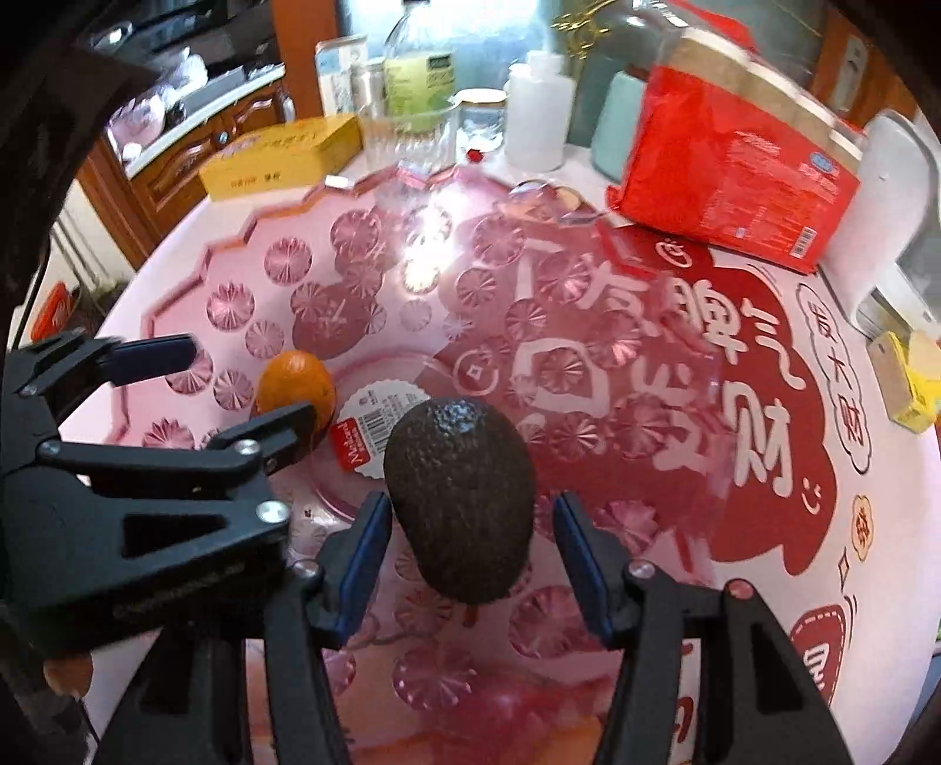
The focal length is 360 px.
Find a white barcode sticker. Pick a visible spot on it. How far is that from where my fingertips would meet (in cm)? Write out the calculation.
Where the fingertips would meet: at (474, 504), depth ~ 12.9 cm
White barcode sticker: at (377, 412), depth ~ 18.2 cm
Forward = object depth - fingertip depth = 18.2 - 12.9 = 5.3 cm
Right of the fingertips ~ -5.0 cm
Down from the fingertips ~ -3.3 cm
Distance = sqrt(forward**2 + right**2 + down**2) = sqrt(5.3**2 + (-5.0)**2 + (-3.3)**2) = 8.0 cm
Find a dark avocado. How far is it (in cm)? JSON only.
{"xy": [462, 501], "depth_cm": 9.2}
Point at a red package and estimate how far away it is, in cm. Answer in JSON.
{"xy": [736, 171], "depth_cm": 18.6}
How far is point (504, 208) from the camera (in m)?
0.178
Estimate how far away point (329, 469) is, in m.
0.169
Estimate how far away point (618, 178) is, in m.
0.294
